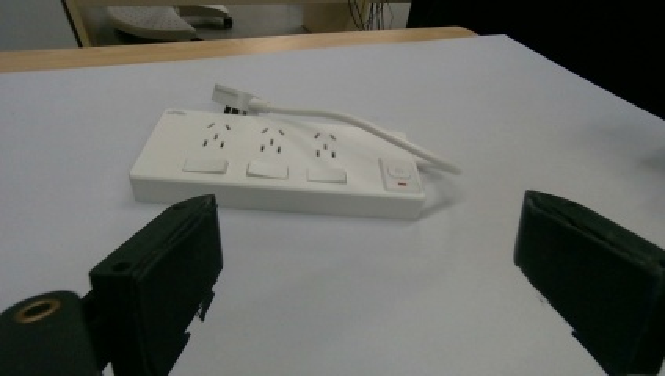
Query: What's the distance from my viewpoint to the power strip at x=273, y=163? I need it in inches.
Result: ~10.2in.
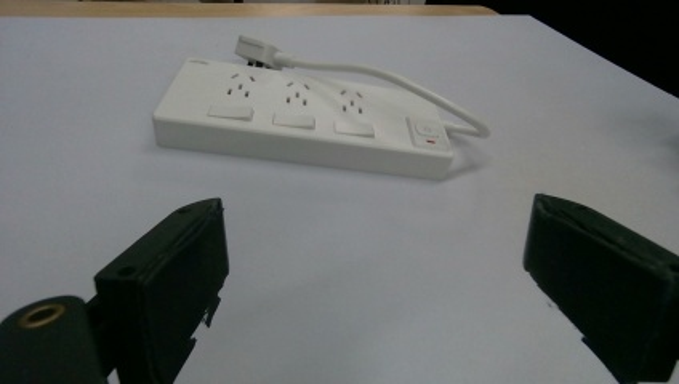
Query: What's the distance from my viewpoint to the power strip at x=236, y=109? I need it in inches.
Result: ~9.6in.
